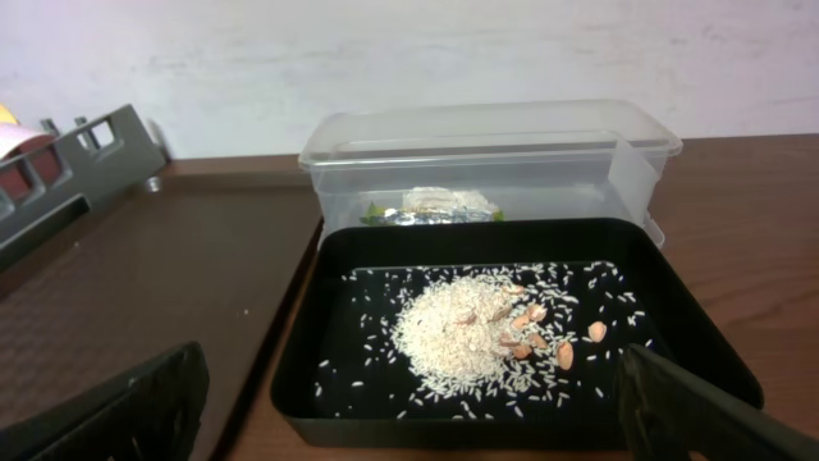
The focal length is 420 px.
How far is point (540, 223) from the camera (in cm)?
36.1
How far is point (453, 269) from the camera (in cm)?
37.5
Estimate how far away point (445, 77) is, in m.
0.55
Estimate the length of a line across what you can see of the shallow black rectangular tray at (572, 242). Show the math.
True size ~ 26.6 cm
Edge pixels: (291, 334), (719, 334)
Apparent size = 719 - 291 = 428 px
